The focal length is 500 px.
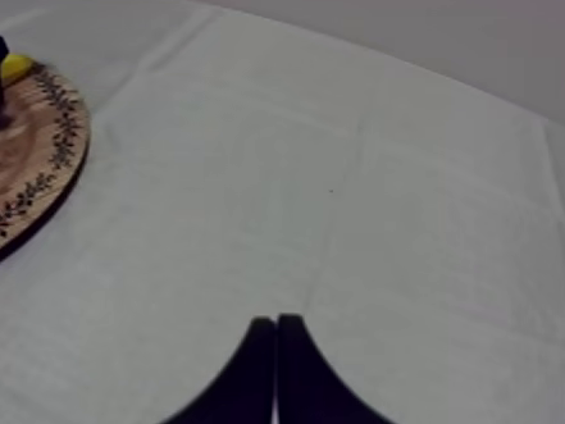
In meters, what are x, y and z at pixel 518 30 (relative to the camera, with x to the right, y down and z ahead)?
(0.290, -0.227, 0.538)

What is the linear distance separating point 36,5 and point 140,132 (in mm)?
300

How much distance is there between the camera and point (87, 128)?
0.38 m

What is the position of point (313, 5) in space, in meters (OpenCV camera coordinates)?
(0.037, -0.257, 0.583)

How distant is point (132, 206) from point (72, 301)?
0.290 ft

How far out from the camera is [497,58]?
1.853ft

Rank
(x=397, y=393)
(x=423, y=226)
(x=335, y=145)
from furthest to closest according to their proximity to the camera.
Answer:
(x=335, y=145), (x=423, y=226), (x=397, y=393)

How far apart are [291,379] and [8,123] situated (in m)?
0.38

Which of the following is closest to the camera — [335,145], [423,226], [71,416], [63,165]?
[71,416]

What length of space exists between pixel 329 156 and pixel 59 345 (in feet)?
0.88

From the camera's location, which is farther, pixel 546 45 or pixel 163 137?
pixel 546 45

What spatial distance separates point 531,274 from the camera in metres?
0.38

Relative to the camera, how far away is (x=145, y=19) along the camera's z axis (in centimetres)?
54.3

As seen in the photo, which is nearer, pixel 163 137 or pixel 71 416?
pixel 71 416

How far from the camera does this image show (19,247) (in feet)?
0.97

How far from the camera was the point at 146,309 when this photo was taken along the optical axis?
0.945ft

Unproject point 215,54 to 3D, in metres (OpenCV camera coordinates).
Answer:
(-0.072, -0.170, 0.516)

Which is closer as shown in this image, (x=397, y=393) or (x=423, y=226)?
(x=397, y=393)

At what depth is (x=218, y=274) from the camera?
317 mm

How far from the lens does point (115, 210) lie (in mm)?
337

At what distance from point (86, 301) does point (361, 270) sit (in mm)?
185

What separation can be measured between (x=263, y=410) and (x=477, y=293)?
30.7 centimetres

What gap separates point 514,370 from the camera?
30.5cm
